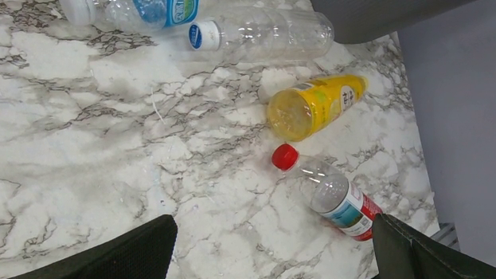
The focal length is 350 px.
Input: Suppose a cable pulls the white cap near column 76, row 1 and the yellow bottle near column 306, row 106 toward the lens at the same speed. Does the white cap near column 76, row 1 arrive first?
Output: Yes
Input: If the yellow bottle near column 306, row 106 drifted to the right in the image, would it gain clearance from the white cap near column 76, row 1?
Output: Yes
Input: If a person described the white cap near column 76, row 1 as being to the left of the yellow bottle near column 306, row 106 here, did they make an error?
Output: No
Input: Towing the yellow bottle near column 306, row 106 and the white cap near column 76, row 1 away from the lens together, is the yellow bottle near column 306, row 106 the trailing one?
Output: No
